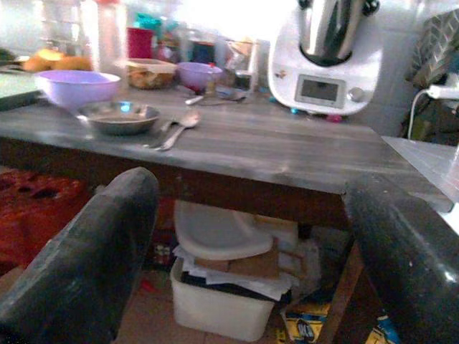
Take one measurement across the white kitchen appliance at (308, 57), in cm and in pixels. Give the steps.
Actual span ≈ 27.6 cm
Endpoints: (269, 57), (381, 57)
Span in pixels = 381 - 269 = 112 px
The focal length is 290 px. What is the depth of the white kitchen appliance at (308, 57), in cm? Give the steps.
Depth = focal length × actual span / span in pixels = 290 × 27.6 / 112 = 71.5 cm
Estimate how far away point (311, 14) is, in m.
0.72
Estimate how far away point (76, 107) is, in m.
0.51
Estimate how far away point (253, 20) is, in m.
0.89
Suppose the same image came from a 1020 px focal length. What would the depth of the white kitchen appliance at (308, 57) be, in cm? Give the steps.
Depth = focal length × actual span / span in pixels = 1020 × 27.6 / 112 = 251.4 cm
